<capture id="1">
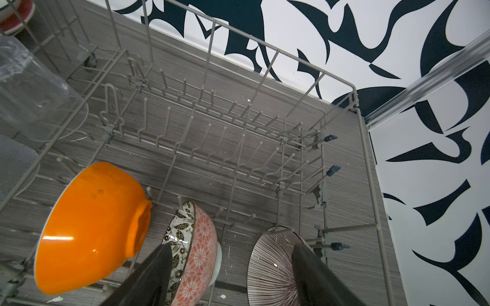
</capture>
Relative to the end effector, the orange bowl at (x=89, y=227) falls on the left.
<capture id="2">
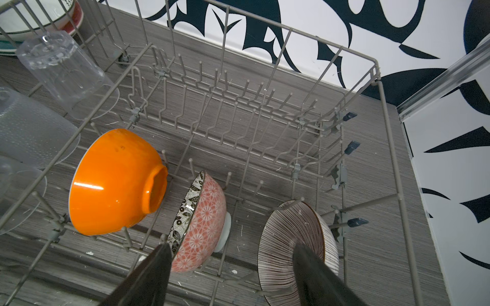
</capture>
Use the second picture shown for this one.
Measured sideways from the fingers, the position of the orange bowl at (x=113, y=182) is 115 mm left.
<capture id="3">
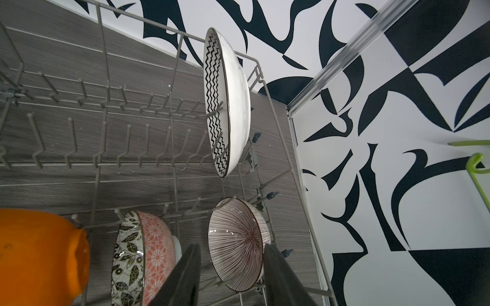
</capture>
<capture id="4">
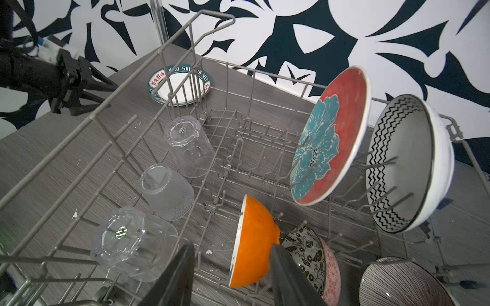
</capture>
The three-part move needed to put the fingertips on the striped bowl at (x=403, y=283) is 239 mm right, 175 mm down and 82 mm forward.
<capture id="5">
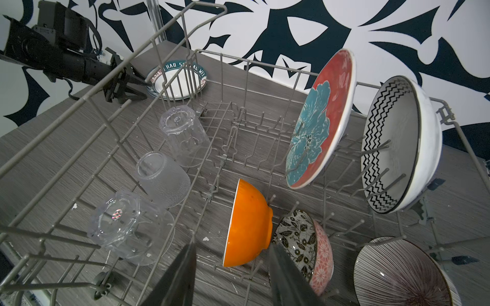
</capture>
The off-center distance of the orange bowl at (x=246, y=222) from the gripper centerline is 12 mm right.
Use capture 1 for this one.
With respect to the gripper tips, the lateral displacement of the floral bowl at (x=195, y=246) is 38 mm left.
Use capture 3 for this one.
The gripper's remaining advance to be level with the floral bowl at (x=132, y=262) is 86 mm.
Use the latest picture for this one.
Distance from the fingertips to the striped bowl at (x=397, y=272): 305 mm.
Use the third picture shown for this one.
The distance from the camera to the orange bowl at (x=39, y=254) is 134 mm.
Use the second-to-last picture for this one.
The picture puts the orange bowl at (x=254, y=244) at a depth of 203 mm.
